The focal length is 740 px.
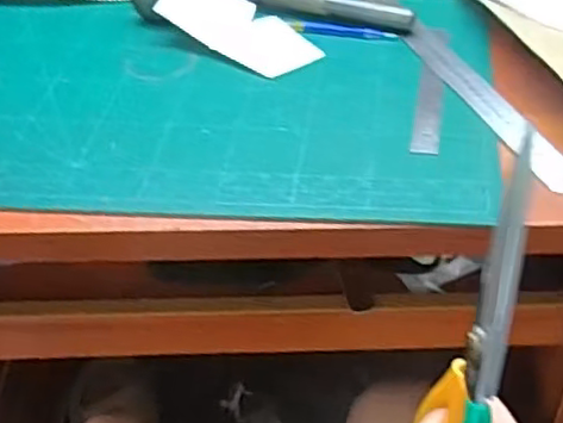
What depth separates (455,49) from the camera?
61.2 cm

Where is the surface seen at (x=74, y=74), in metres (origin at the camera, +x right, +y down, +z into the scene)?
(-0.154, -0.107, 0.621)

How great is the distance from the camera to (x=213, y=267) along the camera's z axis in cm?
58.6

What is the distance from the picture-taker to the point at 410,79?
58.4 cm

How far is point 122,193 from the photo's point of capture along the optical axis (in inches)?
20.37

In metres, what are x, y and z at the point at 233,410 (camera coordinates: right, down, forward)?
(-0.066, 0.316, 1.213)

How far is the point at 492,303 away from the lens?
24.1cm

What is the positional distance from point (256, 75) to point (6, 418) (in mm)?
545

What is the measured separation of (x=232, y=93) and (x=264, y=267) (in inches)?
5.32

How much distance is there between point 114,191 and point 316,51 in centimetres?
20.5

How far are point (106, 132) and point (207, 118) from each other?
7.1 cm

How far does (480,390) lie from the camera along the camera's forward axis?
0.800ft

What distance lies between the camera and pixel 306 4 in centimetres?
66.1

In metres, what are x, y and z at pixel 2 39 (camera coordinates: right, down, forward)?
(-0.218, -0.140, 0.660)

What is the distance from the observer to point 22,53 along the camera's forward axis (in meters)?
0.645

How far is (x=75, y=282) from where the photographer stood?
1.968ft
